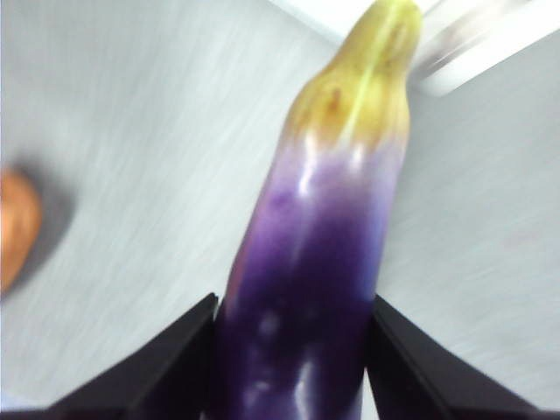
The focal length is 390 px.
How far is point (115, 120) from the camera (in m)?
0.255
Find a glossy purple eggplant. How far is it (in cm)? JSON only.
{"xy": [342, 201], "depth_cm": 9.0}
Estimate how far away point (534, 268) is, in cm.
30.5
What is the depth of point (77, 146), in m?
0.251
